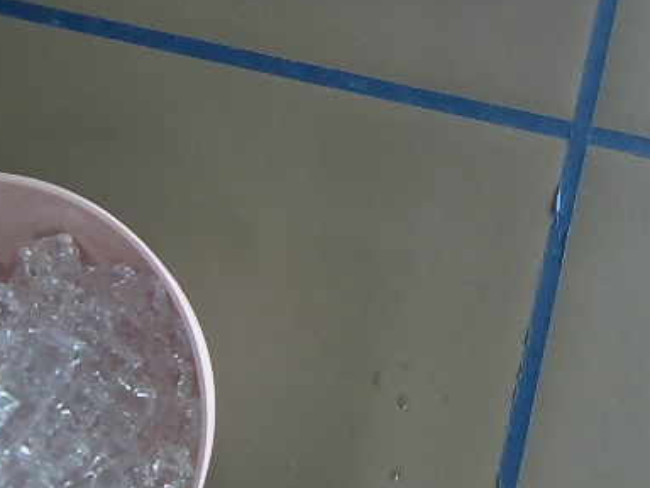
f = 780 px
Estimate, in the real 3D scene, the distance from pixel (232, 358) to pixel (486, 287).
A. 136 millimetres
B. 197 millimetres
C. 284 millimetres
A

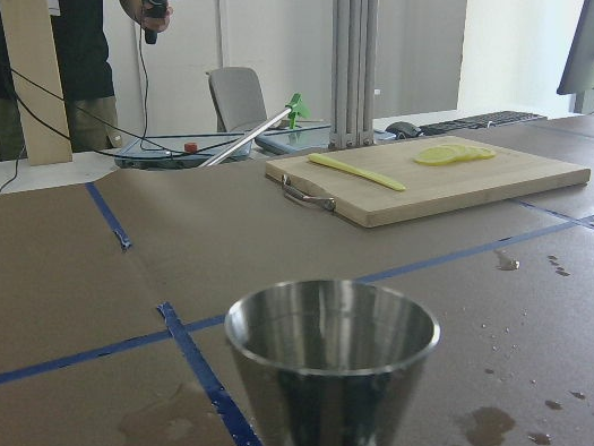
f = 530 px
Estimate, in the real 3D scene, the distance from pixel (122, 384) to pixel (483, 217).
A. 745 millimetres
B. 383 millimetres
B

